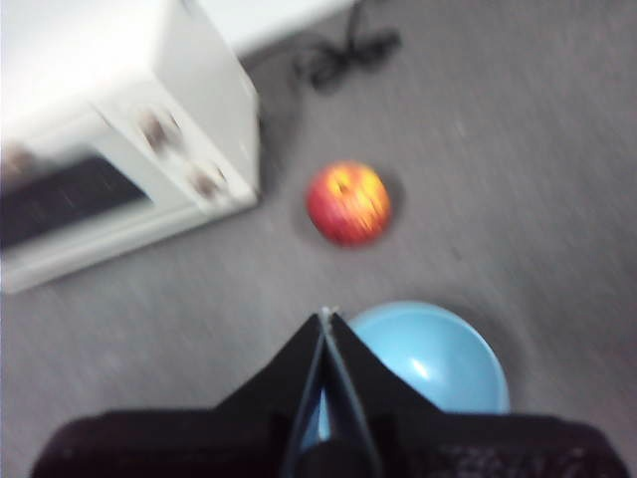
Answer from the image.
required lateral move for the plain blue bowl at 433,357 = Right.
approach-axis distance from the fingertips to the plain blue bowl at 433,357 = 6.3 inches.
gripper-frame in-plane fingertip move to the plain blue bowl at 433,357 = 3.1 inches to the right, then 5.1 inches down.
